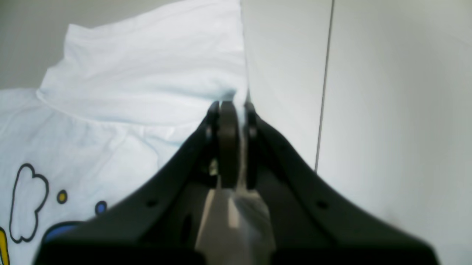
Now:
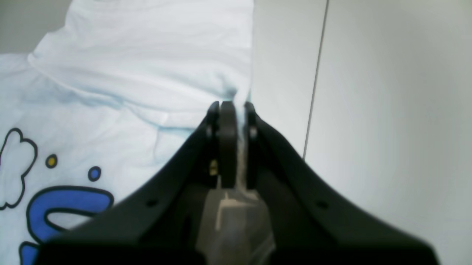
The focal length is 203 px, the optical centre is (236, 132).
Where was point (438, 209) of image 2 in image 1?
[463, 246]
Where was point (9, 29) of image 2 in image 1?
[21, 65]
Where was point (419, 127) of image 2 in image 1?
[438, 152]
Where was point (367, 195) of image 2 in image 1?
hidden
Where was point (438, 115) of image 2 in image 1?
[461, 138]
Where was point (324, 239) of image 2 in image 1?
on the gripper
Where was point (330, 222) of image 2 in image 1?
on the gripper
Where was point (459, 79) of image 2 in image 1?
out of view
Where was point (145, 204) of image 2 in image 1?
on the gripper
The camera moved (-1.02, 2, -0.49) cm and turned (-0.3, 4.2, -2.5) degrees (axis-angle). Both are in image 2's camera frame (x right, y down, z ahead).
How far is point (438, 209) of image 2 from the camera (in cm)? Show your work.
Match in image 1: (463, 246)
Lens distortion: too large to triangulate
Estimated depth ≈ 12.0 cm
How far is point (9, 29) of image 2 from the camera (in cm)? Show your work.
Match in image 1: (21, 65)
Lens distortion: too large to triangulate
Estimated depth ≈ 18.6 cm
